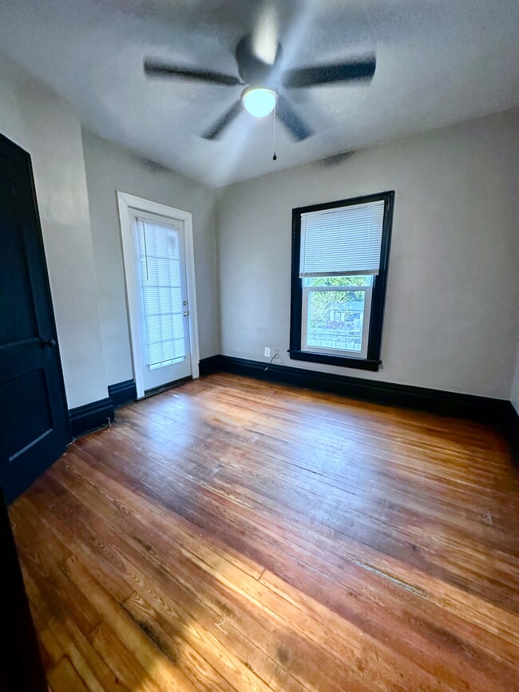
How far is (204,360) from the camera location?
13.4 ft

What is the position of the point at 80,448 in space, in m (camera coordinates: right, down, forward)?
(-1.46, 0.84, 2.21)

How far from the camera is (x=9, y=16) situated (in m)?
1.46

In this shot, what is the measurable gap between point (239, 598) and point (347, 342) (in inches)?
103

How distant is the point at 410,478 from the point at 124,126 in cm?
370

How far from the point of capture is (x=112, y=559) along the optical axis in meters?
1.30

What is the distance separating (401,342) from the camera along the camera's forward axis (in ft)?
9.55

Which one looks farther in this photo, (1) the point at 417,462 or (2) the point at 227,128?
(2) the point at 227,128

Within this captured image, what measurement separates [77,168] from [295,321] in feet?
8.56

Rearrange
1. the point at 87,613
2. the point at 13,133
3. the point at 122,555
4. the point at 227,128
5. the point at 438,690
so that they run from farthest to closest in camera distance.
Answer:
the point at 227,128, the point at 13,133, the point at 122,555, the point at 87,613, the point at 438,690

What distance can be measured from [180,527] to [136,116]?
311cm

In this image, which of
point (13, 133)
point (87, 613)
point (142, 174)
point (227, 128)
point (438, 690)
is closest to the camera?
point (438, 690)

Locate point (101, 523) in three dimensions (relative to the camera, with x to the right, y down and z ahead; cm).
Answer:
(-87, 98, 150)

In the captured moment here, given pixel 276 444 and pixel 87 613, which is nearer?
pixel 87 613

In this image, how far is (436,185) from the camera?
2.56m

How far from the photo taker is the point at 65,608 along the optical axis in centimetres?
109

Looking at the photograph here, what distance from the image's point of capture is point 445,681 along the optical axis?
89 cm

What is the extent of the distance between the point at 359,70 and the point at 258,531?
2912 millimetres

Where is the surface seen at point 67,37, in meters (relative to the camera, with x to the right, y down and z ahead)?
(-1.14, -1.83, 1.60)

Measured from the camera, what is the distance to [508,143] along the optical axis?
88.9 inches

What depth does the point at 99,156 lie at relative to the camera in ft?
8.57

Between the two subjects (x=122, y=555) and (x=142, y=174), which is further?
(x=142, y=174)

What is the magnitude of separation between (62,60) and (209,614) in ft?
10.5
